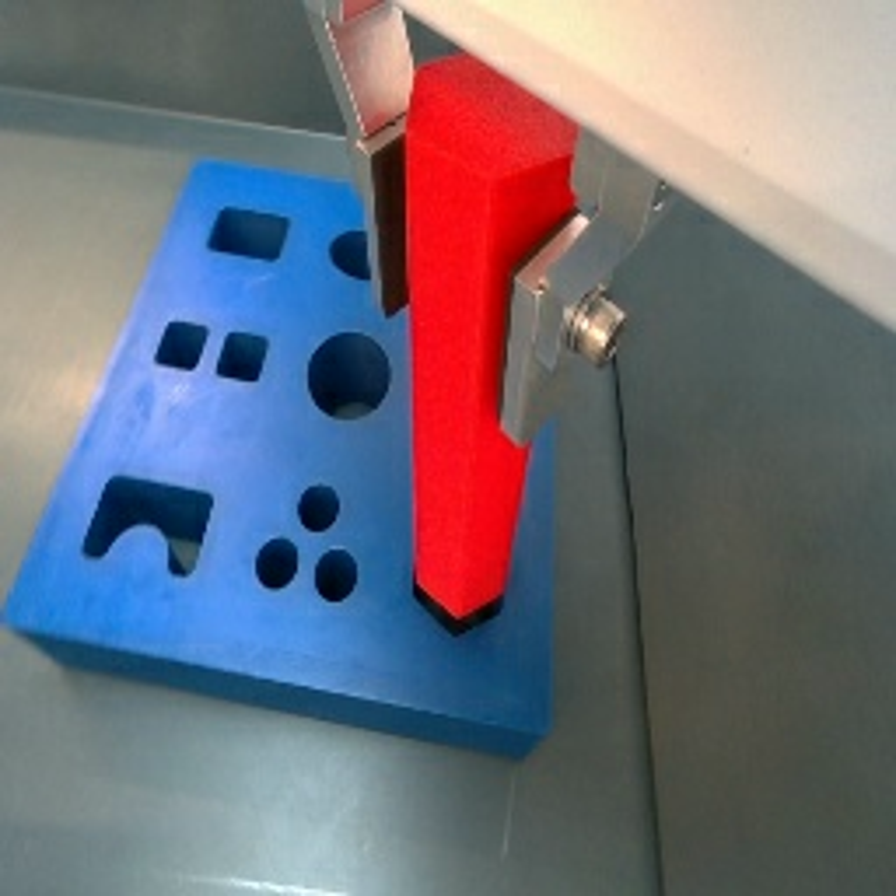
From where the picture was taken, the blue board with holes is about 9.7 in away.
